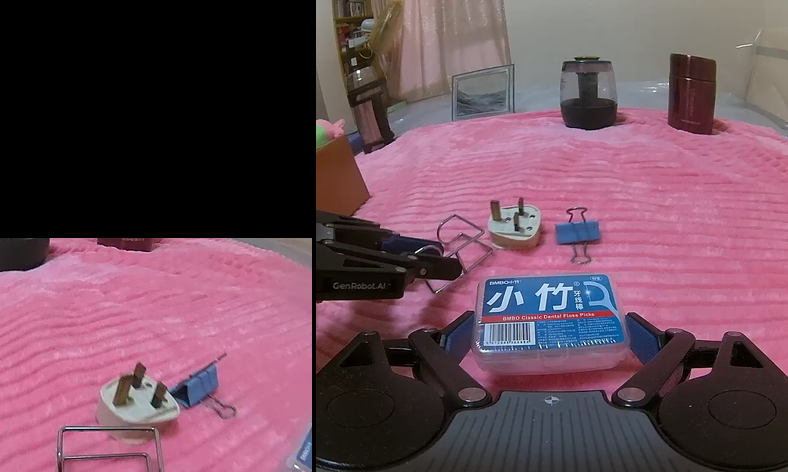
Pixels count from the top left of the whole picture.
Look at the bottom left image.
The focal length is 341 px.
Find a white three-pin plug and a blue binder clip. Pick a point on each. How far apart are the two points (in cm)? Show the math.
White three-pin plug: pixel (137, 410), depth: about 21.1 cm
Blue binder clip: pixel (199, 388), depth: about 25.1 cm
Gap across the image: about 4.9 cm
Depth gap = 25.1 - 21.1 = 4.0 cm
Distance = sqrt(gap across the image^2 + depth gap^2) = sqrt(4.9^2 + 4.0^2) = 6.3 cm
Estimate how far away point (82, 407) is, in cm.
23.0
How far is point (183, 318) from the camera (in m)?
0.367
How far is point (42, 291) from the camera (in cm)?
36.6
